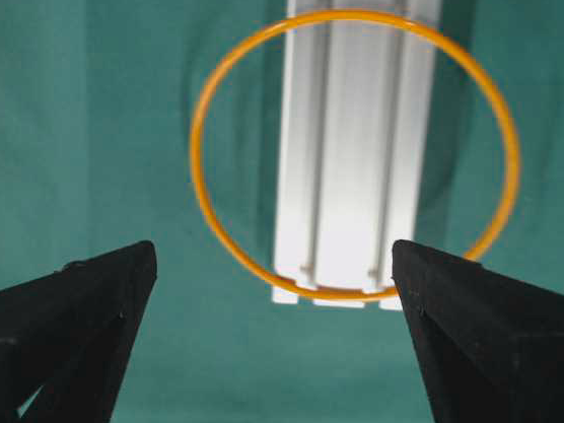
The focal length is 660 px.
point (51, 125) further than 20 cm from cam
True or false?

True.

closest to cam between point (474, 125) and point (365, 372)? Tell me briefly.

Point (474, 125) is nearer.

depth from camera for the rubber at (201, 180)
Tell me briefly.

29.1 cm or so.

What distance is there between the rubber at (201, 180) and point (365, 372)? Tell me briefly.

Straight line: 14.5 cm.

distance camera point (467, 25)
Tell me briefly.

That's 28.4 cm.

What distance is point (474, 44) from the camera at? Tell me briefly.

Looks like 28.6 cm.

From point (474, 44), how far is point (51, 125)? Tell me briefly.

19.1 cm

How far back from the lens is point (267, 146)? Tell me briefly.

Somewhere near 30.3 cm.

